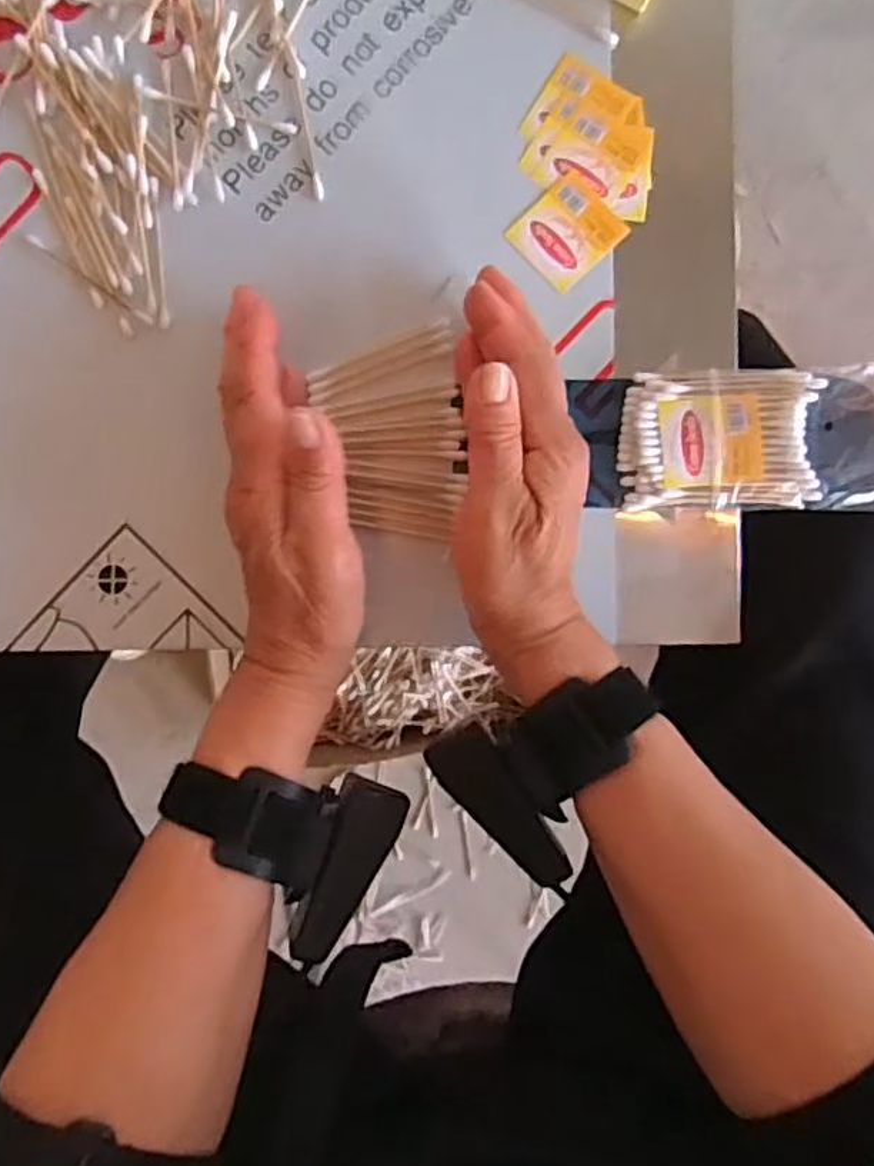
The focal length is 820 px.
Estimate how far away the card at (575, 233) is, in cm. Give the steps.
Edge pixels: (600, 198), (533, 268)
Actual span ≈ 4.5 cm
Span in the image = √((600 - 533)² + (268 - 198)²) = 97 px
Distance = focal length × actual span / span in the image = 820 × 4.5 / 97 = 38.0 cm
